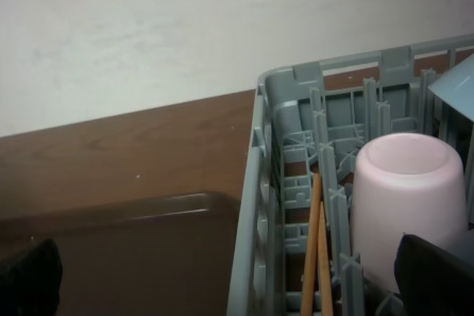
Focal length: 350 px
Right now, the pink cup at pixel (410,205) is 5.6in from the gripper tips.
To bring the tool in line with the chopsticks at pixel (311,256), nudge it right.
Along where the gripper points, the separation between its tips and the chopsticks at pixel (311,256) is 5.1in.
